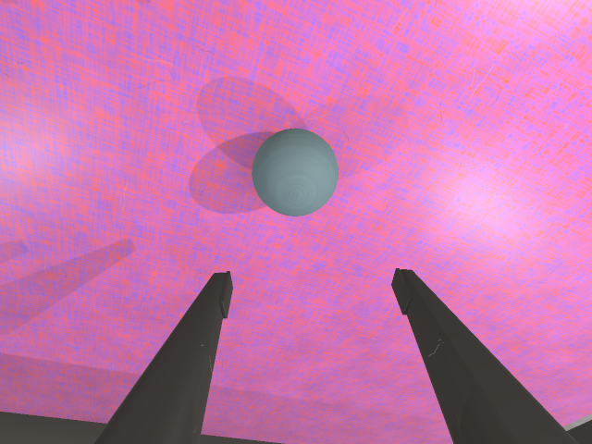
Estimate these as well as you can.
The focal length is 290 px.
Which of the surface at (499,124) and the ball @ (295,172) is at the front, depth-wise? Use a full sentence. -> In the comparison between the surface at (499,124) and the ball @ (295,172), the closer to the camera is the ball @ (295,172).
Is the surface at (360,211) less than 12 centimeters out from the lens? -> Nope.
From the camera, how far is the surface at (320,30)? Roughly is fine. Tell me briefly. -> The surface at (320,30) is at a depth of 20 centimeters.
